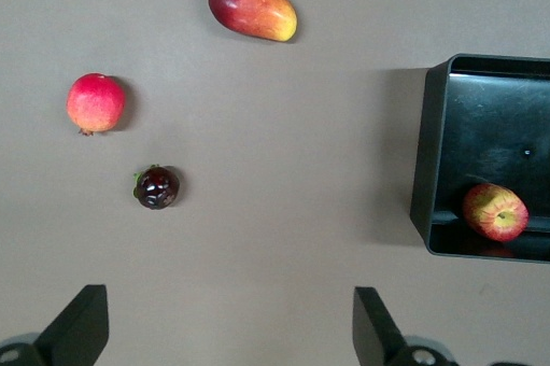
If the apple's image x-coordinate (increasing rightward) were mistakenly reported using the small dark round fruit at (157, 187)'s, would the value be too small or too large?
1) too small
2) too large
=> 1
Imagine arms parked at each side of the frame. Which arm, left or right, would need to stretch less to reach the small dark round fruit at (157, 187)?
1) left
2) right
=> 1
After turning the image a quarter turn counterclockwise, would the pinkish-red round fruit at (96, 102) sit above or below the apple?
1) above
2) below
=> 2
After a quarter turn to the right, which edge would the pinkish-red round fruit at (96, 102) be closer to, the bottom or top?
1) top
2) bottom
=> 1
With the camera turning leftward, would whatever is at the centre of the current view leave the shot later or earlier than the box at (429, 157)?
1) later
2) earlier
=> 1
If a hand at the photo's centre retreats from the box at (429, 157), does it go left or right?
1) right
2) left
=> 2
